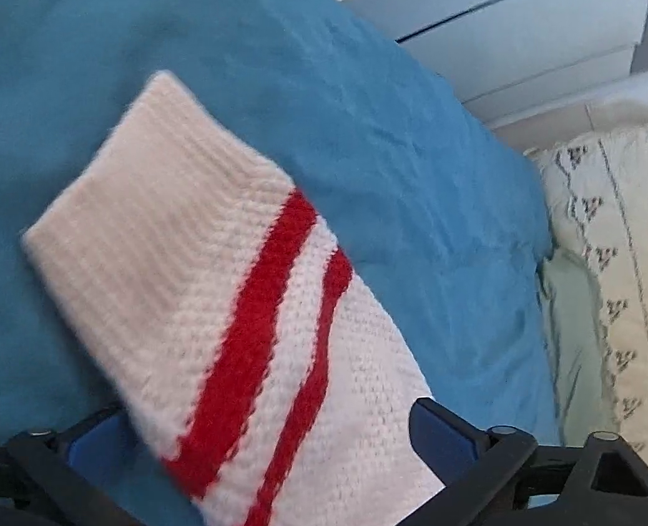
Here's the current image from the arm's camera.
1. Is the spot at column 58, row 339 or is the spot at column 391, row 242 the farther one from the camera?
The spot at column 391, row 242
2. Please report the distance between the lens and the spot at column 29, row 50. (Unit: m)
0.122 meters
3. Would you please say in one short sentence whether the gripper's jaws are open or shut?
The gripper's jaws are open.
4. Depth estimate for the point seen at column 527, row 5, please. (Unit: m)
0.672 meters
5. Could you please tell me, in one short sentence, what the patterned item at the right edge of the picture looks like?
It looks like a cream-coloured fabric item with small embroidered-style motifs.
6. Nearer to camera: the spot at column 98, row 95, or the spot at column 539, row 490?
The spot at column 539, row 490
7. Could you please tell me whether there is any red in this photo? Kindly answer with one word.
Yes
